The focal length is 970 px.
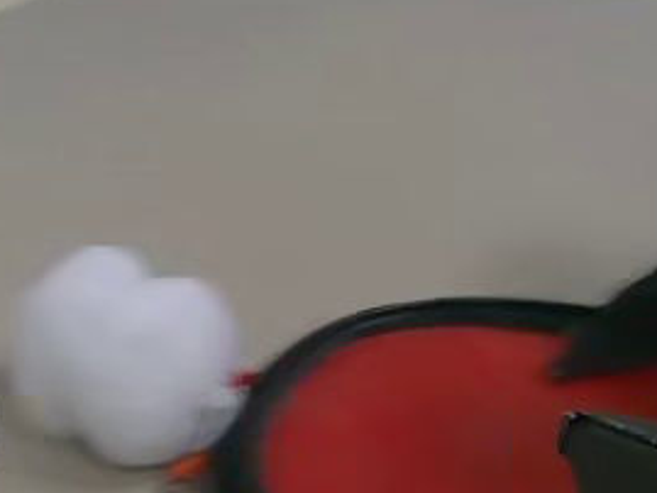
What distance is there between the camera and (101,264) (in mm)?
256

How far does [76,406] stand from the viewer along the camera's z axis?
9.72 inches

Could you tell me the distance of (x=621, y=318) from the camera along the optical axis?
280 mm

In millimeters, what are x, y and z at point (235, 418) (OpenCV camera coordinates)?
(-25, 47, 257)

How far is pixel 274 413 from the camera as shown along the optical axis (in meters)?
0.260

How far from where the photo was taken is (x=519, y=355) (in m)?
0.295

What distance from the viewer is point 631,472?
0.094m

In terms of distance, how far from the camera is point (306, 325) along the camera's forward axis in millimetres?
315

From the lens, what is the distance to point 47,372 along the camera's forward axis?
0.248 meters

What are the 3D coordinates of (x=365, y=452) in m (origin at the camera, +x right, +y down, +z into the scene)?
(0.009, 0.054, 0.252)

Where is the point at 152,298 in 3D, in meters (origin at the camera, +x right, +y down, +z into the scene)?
(-0.046, 0.014, 0.249)

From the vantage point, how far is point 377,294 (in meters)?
0.334
